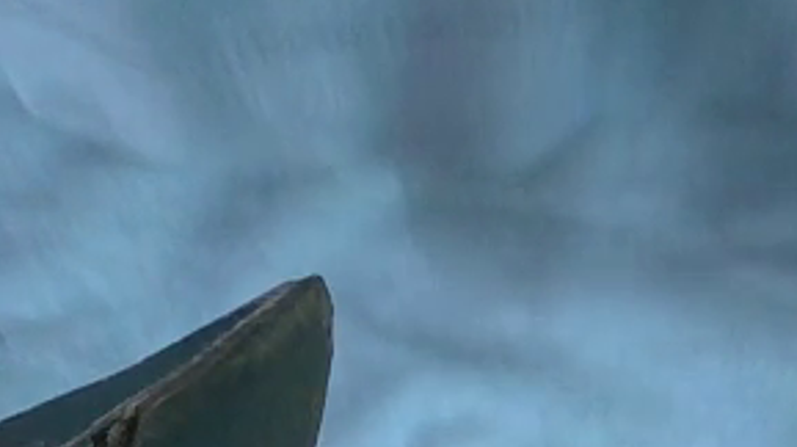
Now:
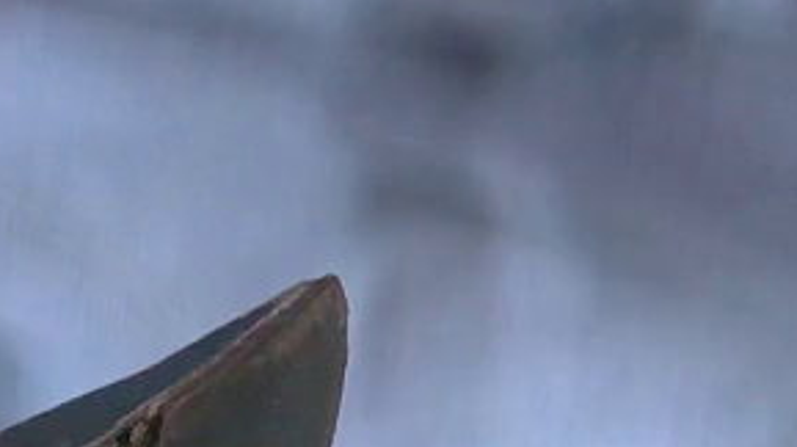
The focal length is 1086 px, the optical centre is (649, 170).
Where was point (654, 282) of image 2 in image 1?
[649, 408]
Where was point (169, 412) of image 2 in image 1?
on the gripper
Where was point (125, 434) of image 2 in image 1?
on the gripper
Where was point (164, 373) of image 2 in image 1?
on the gripper
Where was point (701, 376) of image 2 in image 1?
out of view
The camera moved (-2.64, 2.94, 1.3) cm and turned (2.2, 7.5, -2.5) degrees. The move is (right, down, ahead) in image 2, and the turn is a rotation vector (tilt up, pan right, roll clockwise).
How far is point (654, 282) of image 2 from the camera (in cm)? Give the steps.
In image 1: (649, 408)
Lens distortion: small
Without the rotation = (649, 408) rotated by (-2.2, -7.5, 2.5) degrees = (494, 451)
Disparity in y = 451 - 282 = 169 px
Pixels from centre = 451 - 170 = 281 px
Depth = (focal length · move down - pixels from centre · move ahead) / disparity = (1086 · 2.94 - 281 · 1.3) / 169 = (3192.84 - 365.3) / 169 = 2827.54 / 169 = 16.7 cm
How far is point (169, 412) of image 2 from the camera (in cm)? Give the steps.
In image 1: it moves with the camera, so can't triangulate
Depth ≈ 9.6 cm
